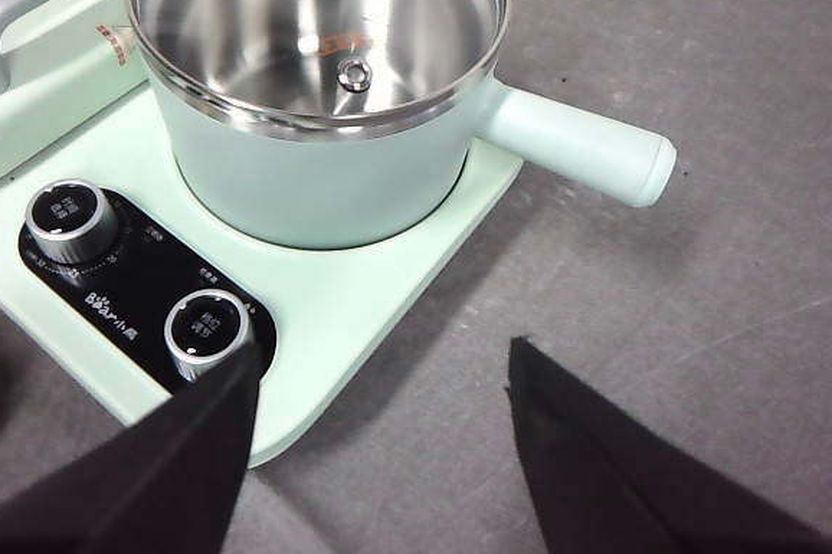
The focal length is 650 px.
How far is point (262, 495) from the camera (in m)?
0.29
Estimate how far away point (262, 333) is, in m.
0.27
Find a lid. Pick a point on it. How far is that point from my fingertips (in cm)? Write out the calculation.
Where the fingertips would meet: pixel (388, 362), depth ≈ 12.3 cm
Lid: pixel (193, 3), depth ≈ 27.5 cm
Ahead = object depth − fingertip depth = 27.5 − 12.3 = 15.2 cm
Right of the fingertips ≈ -8.1 cm
Down from the fingertips ≈ -11.6 cm
Total distance = √(ahead² + right² + down²) = √(15.2² + (-8.1)² + (-11.6)²) = 20.8 cm
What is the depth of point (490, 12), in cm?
27.4
